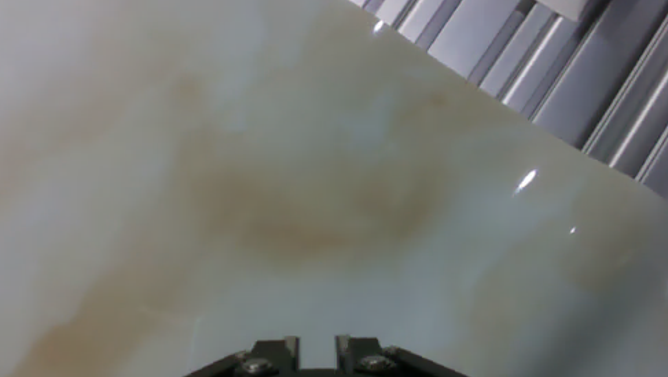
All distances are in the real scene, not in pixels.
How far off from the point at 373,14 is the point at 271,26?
0.210ft

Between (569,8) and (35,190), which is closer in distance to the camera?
(35,190)

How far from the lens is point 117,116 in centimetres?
35.7

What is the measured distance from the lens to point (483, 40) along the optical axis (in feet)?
1.284

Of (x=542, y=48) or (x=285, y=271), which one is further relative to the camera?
(x=542, y=48)

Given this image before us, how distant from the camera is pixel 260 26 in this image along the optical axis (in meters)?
0.372

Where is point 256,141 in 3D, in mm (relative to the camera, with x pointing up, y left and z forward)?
(28, 46, 367)

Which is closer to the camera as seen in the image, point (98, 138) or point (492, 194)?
point (98, 138)

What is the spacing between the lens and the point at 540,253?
1.261ft

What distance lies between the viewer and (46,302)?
346 mm

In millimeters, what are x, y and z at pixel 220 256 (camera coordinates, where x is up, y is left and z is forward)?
(-39, 66, 360)

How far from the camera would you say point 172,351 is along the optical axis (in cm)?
35.4

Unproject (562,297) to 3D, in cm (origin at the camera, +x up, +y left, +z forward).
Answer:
(-6.7, -14.0, 38.5)

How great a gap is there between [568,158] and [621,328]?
0.358ft

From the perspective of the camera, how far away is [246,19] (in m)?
0.371

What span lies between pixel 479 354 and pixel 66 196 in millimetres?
257

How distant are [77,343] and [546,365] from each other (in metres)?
0.274

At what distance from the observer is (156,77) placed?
0.361 metres

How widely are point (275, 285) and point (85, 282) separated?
10.6cm

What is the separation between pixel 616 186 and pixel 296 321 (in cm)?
21.6

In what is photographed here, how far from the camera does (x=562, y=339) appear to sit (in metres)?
0.383
